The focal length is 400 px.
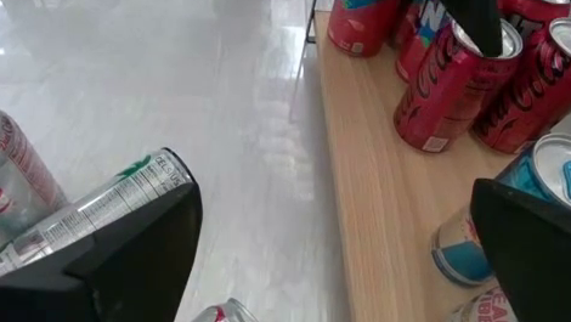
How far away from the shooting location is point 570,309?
0.075 metres

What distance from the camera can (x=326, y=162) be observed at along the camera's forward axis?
40.6cm

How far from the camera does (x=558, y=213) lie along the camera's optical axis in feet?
0.294

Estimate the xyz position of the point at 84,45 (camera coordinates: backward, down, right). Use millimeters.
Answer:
(-453, -134, -233)

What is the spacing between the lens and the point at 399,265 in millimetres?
306

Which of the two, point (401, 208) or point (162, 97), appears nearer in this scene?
point (401, 208)

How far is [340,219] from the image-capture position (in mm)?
327

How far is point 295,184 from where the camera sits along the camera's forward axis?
389 millimetres

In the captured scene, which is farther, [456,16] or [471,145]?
[471,145]

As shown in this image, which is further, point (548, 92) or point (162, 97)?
point (162, 97)

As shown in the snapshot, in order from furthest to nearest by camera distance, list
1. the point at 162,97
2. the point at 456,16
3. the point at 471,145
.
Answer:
the point at 162,97 > the point at 471,145 > the point at 456,16

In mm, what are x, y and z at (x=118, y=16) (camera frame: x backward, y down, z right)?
(-486, -181, -209)

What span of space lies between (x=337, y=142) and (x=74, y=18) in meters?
0.361

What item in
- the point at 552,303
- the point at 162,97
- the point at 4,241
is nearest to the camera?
the point at 552,303

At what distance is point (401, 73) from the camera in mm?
409

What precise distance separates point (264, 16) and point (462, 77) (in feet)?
1.025

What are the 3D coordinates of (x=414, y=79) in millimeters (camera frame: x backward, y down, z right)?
(-339, -72, 114)

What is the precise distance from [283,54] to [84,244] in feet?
1.459

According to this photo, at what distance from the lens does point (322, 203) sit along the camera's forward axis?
38.0cm

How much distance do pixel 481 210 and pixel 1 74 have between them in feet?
1.581

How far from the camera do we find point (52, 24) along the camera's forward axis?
464 millimetres

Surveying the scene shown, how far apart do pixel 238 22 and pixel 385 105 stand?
0.770ft

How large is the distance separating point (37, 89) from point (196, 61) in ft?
0.551
